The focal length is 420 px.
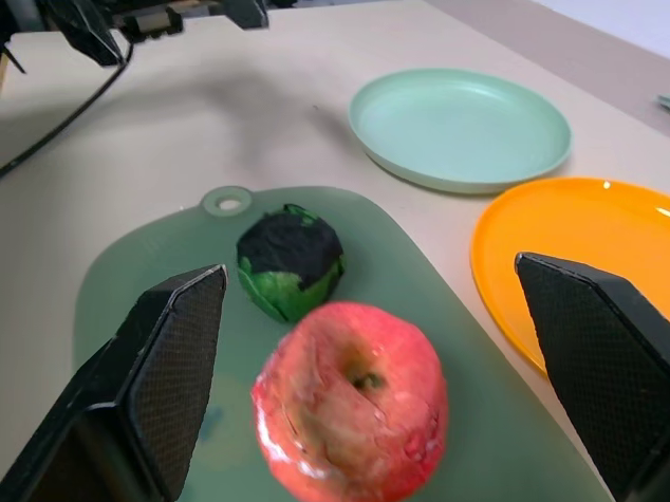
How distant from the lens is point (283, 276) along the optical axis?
0.671ft

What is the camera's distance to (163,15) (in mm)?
242

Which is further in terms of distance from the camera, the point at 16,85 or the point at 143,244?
the point at 16,85

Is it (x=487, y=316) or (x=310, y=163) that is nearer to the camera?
(x=487, y=316)

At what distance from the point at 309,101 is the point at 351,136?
0.08 m

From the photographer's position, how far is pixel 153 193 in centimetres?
31.8

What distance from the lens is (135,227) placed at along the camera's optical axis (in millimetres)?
291

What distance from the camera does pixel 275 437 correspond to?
149 millimetres

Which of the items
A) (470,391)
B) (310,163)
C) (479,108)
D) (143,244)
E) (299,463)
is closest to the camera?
(299,463)

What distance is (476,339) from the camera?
237 mm

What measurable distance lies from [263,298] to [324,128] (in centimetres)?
23.3

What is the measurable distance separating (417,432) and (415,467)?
0.01 metres

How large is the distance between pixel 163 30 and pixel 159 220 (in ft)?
0.40

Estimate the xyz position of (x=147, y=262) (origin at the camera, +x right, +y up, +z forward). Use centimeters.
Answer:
(-12.1, -0.7, 26.7)

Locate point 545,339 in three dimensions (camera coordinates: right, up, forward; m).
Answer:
(0.045, -0.019, 0.089)

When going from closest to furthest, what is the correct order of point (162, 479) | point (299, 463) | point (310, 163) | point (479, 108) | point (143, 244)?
point (162, 479), point (299, 463), point (143, 244), point (310, 163), point (479, 108)

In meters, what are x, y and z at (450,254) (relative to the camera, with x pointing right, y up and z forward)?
(0.078, -0.002, 0.283)

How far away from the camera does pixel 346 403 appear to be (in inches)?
5.67

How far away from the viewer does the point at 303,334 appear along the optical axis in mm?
163

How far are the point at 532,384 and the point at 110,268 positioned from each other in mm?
257

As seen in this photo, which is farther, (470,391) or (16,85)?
(16,85)

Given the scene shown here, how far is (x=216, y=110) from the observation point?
16.22 inches

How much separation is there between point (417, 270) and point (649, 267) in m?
0.16
